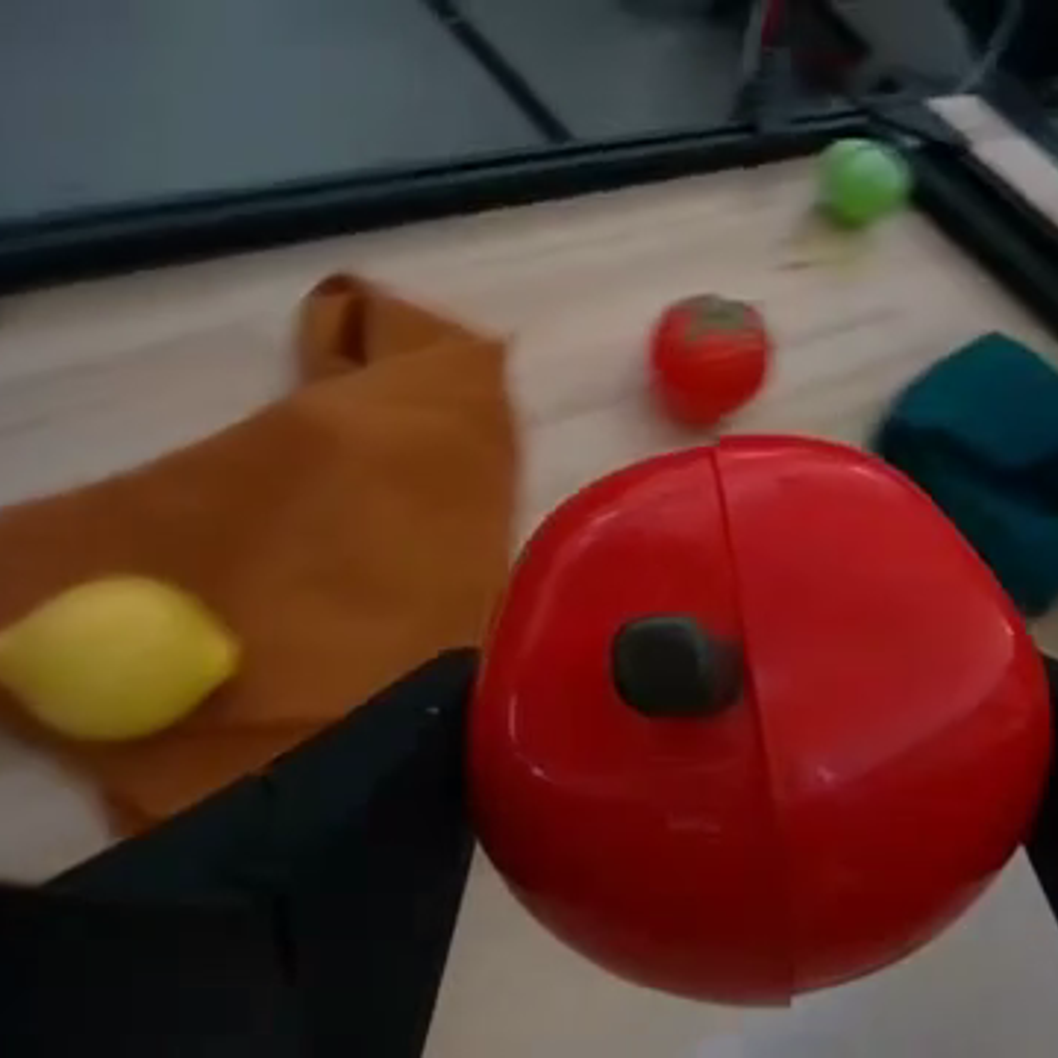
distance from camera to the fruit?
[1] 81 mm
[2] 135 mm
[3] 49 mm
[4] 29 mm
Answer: [1] 81 mm
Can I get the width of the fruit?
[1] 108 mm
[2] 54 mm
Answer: [2] 54 mm
